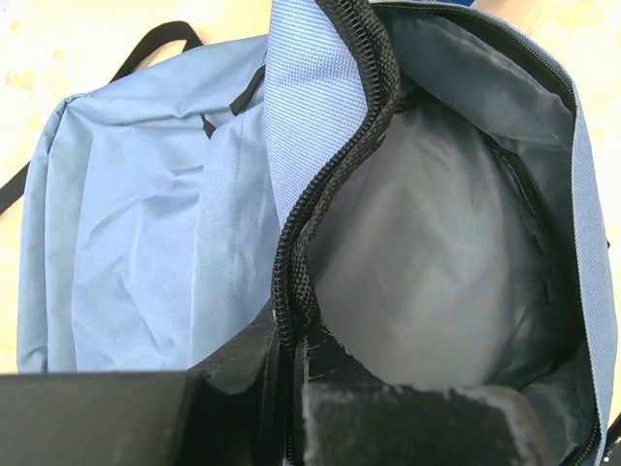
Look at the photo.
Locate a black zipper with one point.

(335,174)

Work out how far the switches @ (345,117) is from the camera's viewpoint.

Not found

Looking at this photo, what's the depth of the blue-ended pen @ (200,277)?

Blue-ended pen not found

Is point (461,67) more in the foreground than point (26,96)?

Yes

